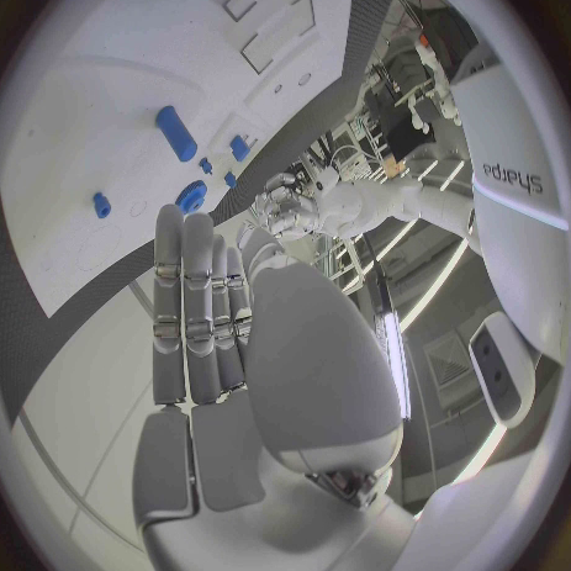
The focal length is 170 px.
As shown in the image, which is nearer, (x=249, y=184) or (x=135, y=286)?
(x=249, y=184)

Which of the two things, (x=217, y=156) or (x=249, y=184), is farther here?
(x=249, y=184)

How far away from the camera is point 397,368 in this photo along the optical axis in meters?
0.557

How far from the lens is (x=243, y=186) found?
463 mm

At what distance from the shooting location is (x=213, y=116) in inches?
5.47

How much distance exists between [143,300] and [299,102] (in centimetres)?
116.9

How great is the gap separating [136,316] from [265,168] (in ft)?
3.438

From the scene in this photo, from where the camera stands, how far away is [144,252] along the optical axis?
248 millimetres

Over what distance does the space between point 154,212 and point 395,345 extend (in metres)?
0.824

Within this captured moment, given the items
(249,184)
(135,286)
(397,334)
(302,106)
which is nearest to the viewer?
(302,106)

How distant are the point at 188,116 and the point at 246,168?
263 mm

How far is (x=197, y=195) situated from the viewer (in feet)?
0.776

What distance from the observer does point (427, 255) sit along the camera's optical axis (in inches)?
117.21

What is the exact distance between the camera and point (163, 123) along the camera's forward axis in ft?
0.268

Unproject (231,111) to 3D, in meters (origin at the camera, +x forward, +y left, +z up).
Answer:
(0.153, 0.063, 0.169)

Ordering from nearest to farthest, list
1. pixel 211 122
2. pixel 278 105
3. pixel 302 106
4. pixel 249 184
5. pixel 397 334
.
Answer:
1. pixel 211 122
2. pixel 278 105
3. pixel 302 106
4. pixel 249 184
5. pixel 397 334

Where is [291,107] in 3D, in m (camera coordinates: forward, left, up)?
(0.229, -0.014, 0.250)

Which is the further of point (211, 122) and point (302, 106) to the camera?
point (302, 106)

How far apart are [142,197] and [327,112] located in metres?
0.490

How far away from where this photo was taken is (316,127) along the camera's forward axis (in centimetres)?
43.7

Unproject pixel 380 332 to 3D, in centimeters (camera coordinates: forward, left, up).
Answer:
(66.1, -42.2, -16.5)

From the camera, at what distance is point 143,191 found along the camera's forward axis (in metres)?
0.136

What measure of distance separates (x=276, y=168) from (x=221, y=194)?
11.49 inches
